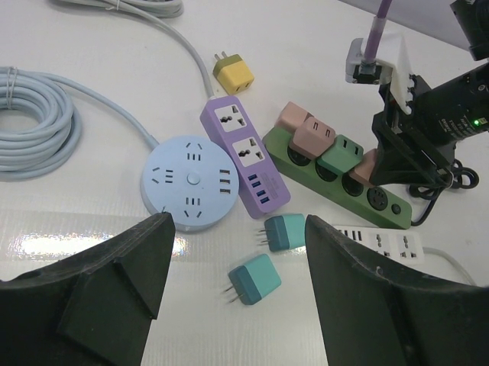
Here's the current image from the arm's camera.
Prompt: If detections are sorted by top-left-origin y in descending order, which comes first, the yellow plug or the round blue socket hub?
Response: The round blue socket hub

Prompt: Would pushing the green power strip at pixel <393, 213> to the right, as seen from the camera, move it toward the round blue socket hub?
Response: No

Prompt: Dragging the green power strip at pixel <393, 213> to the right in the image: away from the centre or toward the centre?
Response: Away from the centre

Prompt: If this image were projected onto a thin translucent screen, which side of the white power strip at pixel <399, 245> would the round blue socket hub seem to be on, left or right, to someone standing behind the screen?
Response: Right

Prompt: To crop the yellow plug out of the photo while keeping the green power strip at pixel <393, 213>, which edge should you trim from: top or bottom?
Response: Top

